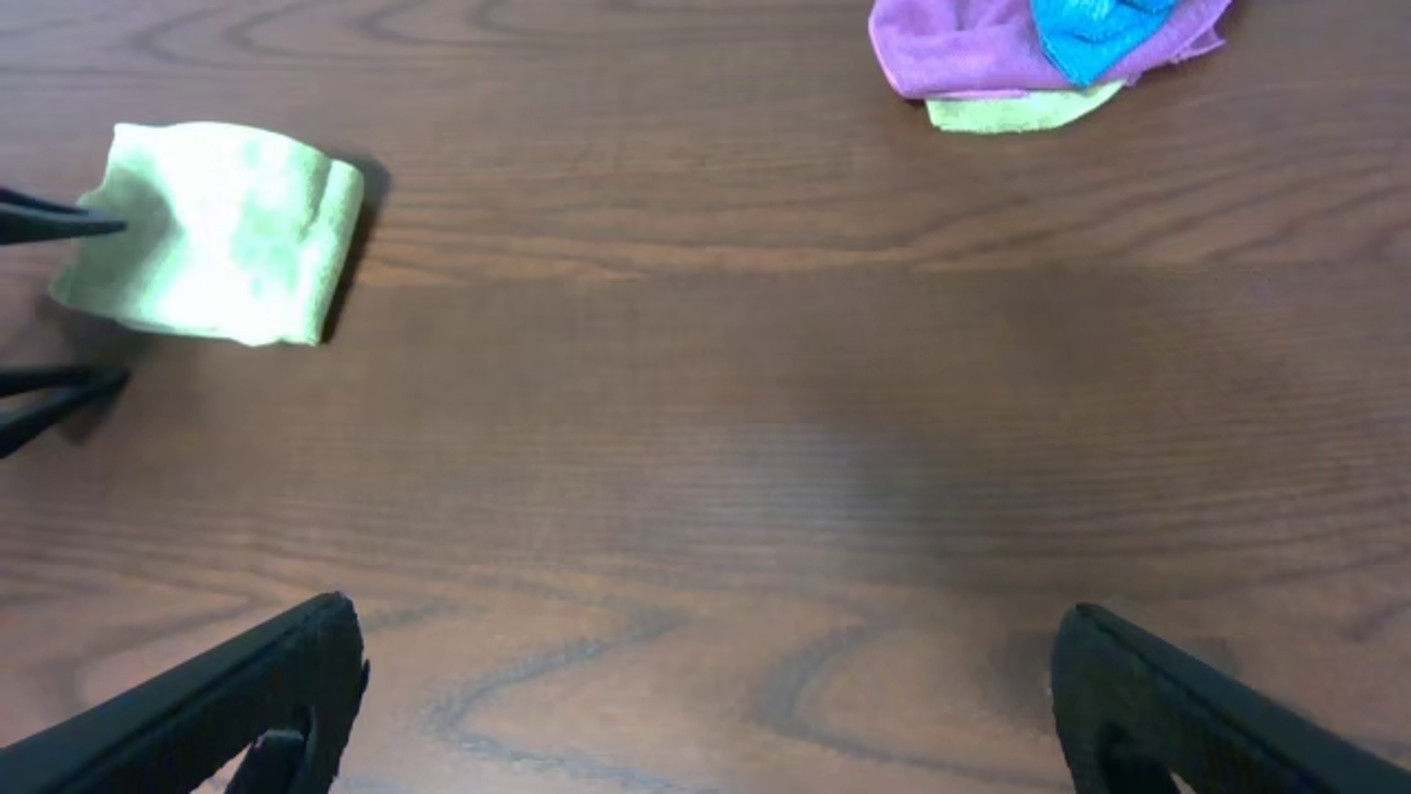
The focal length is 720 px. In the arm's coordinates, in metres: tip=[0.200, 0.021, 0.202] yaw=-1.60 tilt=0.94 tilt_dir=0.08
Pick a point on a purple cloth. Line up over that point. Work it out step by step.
Purple cloth: pixel (957, 47)
Where the gripper would land: (778, 742)
Error right in the image ~ 0.113 m
Error up in the image ~ 0.339 m
Image right, in the arm's axes = (cos(yaw), sin(yaw)) = (cos(-1.60), sin(-1.60)) = (-0.029, -1.000)
Image up, in the arm's axes = (-sin(yaw), cos(yaw)) = (1.000, -0.029)
Move = error right * image right + error up * image up = 0.113 * (-0.029, -1.000) + 0.339 * (1.000, -0.029) = (0.336, -0.123) m
New position = tip + move = (0.200, 0.021) + (0.336, -0.123) = (0.536, -0.102) m
Length of the move = sqrt(0.336**2 + (-0.123)**2) = 0.358 m
Already lined up (within 0.02 m)? 0.358 >= 0.02, so no
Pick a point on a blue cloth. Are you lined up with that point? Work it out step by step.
Blue cloth: pixel (1094, 31)
Where the gripper would land: (778, 742)
Error right in the image ~ 0.176 m
Error up in the image ~ 0.321 m
Image right, in the arm's axes = (cos(yaw), sin(yaw)) = (cos(-1.60), sin(-1.60)) = (-0.029, -1.000)
Image up, in the arm's axes = (-sin(yaw), cos(yaw)) = (1.000, -0.029)
Move = error right * image right + error up * image up = 0.176 * (-0.029, -1.000) + 0.321 * (1.000, -0.029) = (0.316, -0.185) m
New position = tip + move = (0.200, 0.021) + (0.316, -0.185) = (0.516, -0.164) m
Length of the move = sqrt(0.316**2 + (-0.185)**2) = 0.366 m
Lined up (within 0.02 m)? 0.366 >= 0.02, so no
